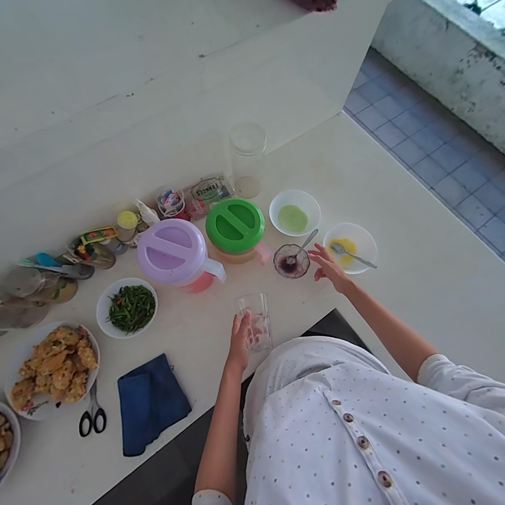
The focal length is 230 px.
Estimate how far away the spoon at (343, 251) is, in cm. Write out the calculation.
Opposite edges: (330, 244), (376, 268)
Actual span across the line of sight ≈ 14.6 cm
Span in the image = √((376 − 330)² + (268 − 244)²) = 52 px
Distance = focal length × actual span ÷ span in the image = 230 × 14.6 ÷ 52 = 64.6 cm
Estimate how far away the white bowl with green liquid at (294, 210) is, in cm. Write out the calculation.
Opposite edges: (269, 213), (320, 213)
Actual span across the line of sight ≈ 15.7 cm
Span in the image = 320 − 269 = 51 px
Distance = focal length × actual span ÷ span in the image = 230 × 15.7 ÷ 51 = 70.8 cm
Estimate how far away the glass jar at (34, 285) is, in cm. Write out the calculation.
Opposite edges: (2, 277), (76, 294)
Actual span across the line of sight ≈ 18.3 cm
Span in the image = √((76 − 2)² + (294 − 277)²) = 76 px
Distance = focal length × actual span ÷ span in the image = 230 × 18.3 ÷ 76 = 55.4 cm
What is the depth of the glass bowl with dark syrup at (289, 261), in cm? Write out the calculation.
Opposite edges: (272, 261), (310, 261)
Actual span across the line of sight ≈ 10.4 cm
Span in the image = 310 − 272 = 38 px
Distance = focal length × actual span ÷ span in the image = 230 × 10.4 ÷ 38 = 62.9 cm
